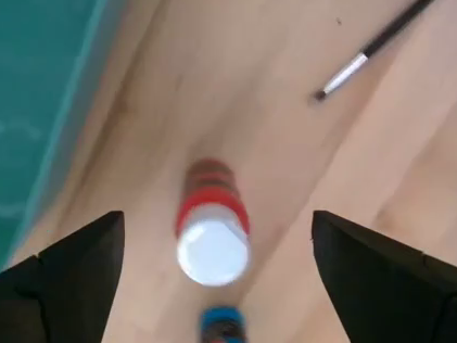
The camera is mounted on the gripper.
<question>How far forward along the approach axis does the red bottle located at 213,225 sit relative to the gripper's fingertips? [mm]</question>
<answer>19 millimeters</answer>
